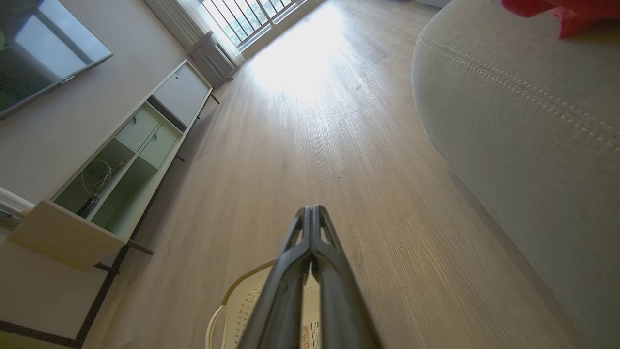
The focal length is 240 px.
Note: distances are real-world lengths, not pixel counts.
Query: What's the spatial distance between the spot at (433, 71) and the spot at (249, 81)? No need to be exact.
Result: Approx. 2.5 m
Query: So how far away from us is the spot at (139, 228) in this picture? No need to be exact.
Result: Approx. 1.6 m
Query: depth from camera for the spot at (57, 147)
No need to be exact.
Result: Approx. 1.4 m
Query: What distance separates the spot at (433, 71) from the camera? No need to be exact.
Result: Approx. 0.3 m
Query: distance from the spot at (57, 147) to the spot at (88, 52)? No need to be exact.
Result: Approx. 0.9 m
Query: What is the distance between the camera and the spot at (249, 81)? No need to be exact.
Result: Approx. 2.5 m
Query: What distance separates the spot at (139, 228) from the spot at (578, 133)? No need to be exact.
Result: Approx. 2.0 m
